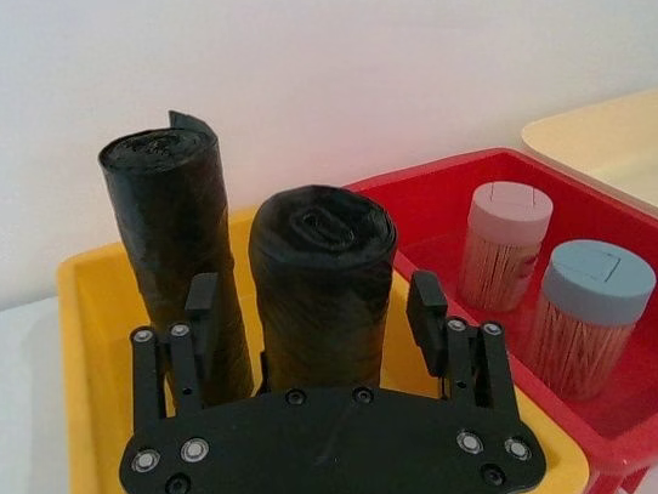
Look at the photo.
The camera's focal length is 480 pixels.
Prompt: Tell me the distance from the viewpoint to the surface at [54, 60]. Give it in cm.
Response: About 29.1 centimeters.

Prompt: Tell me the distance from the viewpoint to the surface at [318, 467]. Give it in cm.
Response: About 10.1 centimeters.

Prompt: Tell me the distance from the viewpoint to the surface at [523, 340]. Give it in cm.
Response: About 34.9 centimeters.

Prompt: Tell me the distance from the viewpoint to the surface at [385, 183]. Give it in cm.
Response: About 40.6 centimeters.

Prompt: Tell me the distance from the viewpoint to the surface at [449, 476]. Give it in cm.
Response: About 10.0 centimeters.

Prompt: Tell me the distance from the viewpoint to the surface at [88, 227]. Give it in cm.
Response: About 36.0 centimeters.

